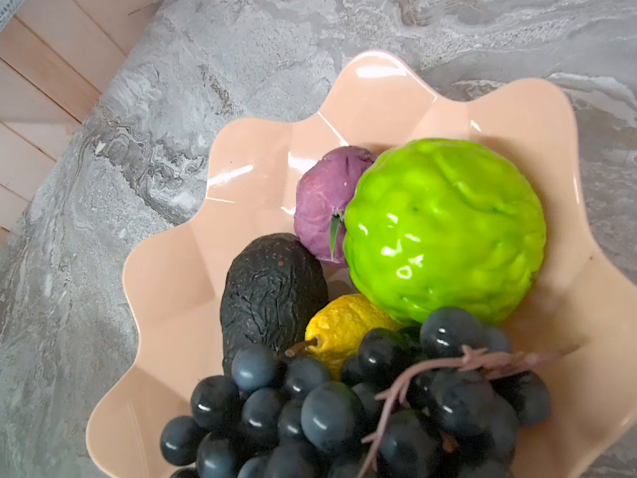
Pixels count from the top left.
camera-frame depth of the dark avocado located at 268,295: approx. 20.2 centimetres
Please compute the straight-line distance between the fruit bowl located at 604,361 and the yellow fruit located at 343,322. approx. 9.0 centimetres
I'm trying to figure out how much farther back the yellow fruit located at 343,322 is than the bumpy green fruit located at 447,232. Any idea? approx. 3.4 centimetres
